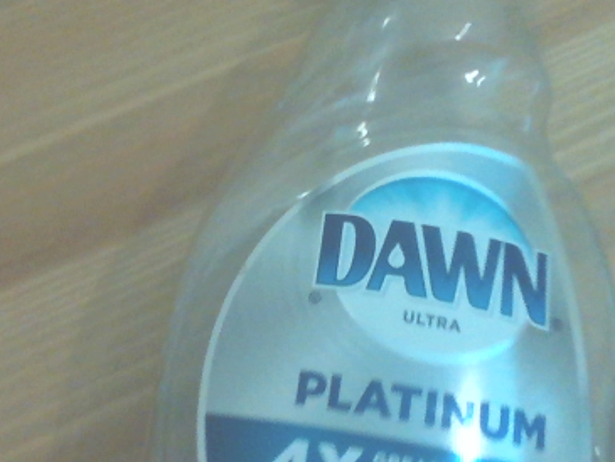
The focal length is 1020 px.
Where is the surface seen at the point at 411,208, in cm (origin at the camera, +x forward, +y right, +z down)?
(21.4, 2.1, -0.5)

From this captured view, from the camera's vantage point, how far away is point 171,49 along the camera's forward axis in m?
0.299

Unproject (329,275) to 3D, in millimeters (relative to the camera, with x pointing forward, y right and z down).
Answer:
(207, 4, 9)

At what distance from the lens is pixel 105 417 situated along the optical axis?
261 mm

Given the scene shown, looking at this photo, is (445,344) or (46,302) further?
(46,302)

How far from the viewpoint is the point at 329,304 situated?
20.5 centimetres

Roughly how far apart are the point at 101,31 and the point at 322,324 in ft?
0.458

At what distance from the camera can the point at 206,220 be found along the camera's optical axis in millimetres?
271

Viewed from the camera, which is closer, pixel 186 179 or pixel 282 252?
pixel 282 252

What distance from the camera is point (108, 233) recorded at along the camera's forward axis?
0.278 m

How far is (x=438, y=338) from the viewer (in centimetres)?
20.2

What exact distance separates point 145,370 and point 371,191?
88 mm

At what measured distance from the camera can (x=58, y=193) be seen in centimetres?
28.1

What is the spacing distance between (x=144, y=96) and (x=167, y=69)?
1.1cm

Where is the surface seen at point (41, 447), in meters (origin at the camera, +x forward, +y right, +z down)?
(0.257, -0.068, 0.056)

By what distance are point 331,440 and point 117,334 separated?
9.4 centimetres

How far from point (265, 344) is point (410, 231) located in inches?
1.50

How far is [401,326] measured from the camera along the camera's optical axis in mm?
203

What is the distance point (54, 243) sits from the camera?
0.904 ft

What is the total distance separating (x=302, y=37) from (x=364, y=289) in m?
0.120

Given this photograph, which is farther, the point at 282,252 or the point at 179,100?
the point at 179,100
